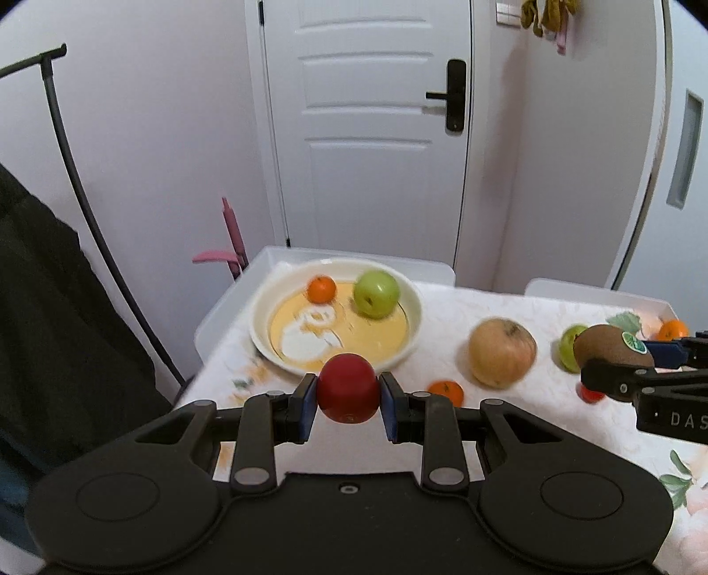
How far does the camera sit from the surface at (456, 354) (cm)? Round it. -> It's roughly 35 cm from the lens.
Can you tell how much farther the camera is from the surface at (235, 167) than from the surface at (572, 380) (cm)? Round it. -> The surface at (235, 167) is farther by 78 cm.
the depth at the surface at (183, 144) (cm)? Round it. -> Close to 80 cm.
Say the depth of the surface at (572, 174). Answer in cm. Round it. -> Roughly 56 cm from the viewpoint.
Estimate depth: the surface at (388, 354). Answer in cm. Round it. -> It's about 35 cm away.
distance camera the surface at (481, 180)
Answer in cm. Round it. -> Close to 111 cm.
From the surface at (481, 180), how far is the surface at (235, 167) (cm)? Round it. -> roughly 92 cm
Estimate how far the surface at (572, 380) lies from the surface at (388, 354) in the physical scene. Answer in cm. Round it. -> It's about 22 cm.
